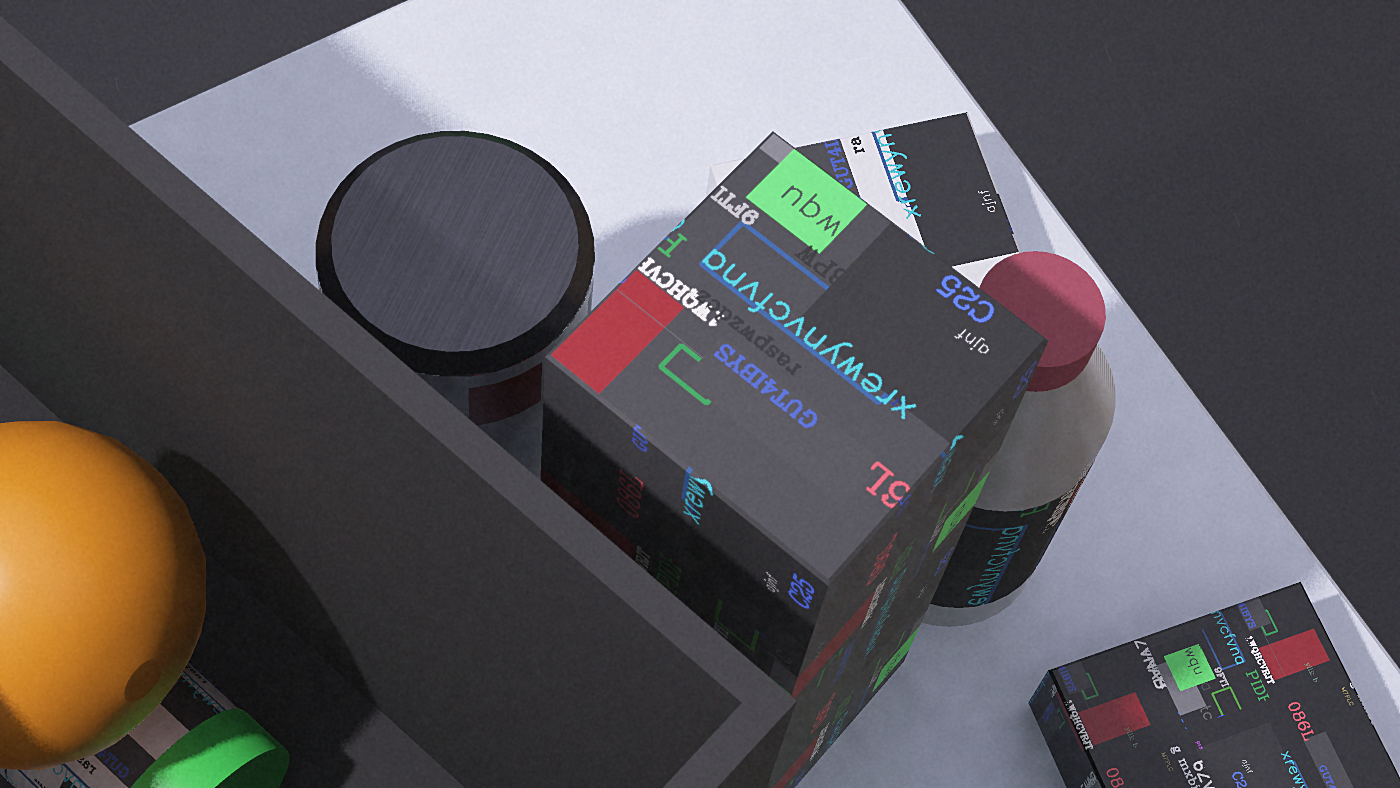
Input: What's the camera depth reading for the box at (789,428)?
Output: approximately 47.8 cm
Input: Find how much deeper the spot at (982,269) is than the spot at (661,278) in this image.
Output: approximately 20.1 cm
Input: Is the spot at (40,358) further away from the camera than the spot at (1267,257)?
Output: no
